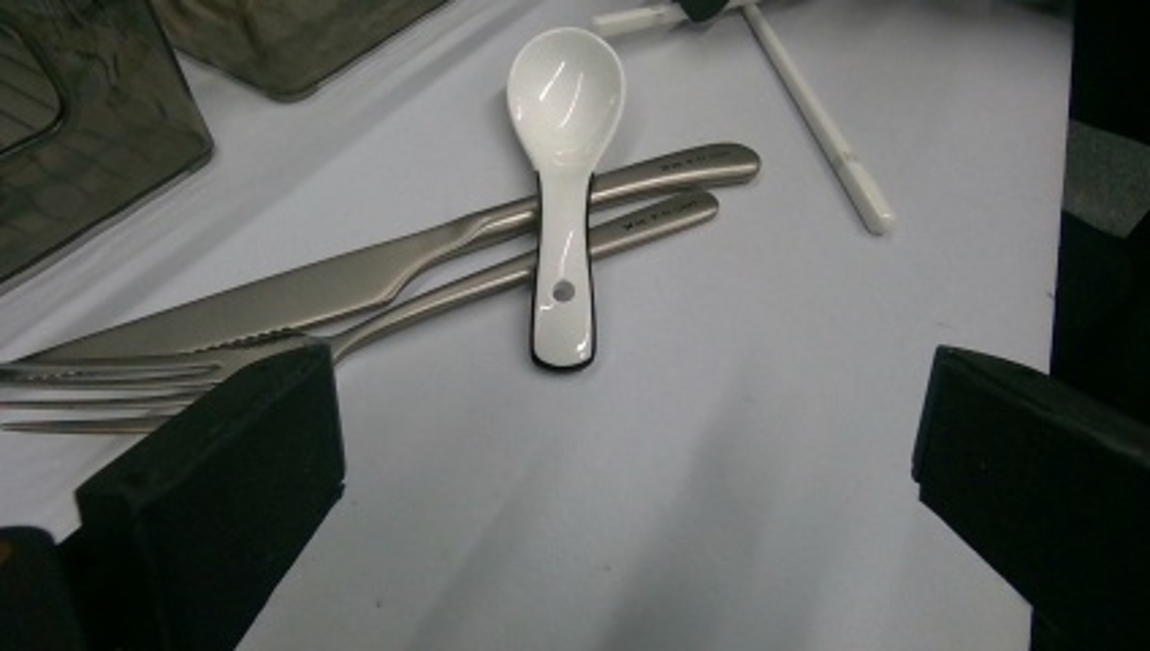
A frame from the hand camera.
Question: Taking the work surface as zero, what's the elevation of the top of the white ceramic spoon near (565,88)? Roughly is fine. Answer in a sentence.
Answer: Its top is 2cm up.

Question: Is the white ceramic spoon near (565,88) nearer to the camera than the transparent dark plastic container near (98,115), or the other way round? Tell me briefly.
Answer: Closer: the transparent dark plastic container

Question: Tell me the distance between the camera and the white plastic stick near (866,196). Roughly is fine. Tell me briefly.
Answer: Close to 21cm.

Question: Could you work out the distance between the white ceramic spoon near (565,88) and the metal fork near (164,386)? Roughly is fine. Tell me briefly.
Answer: Best guess: 16cm.

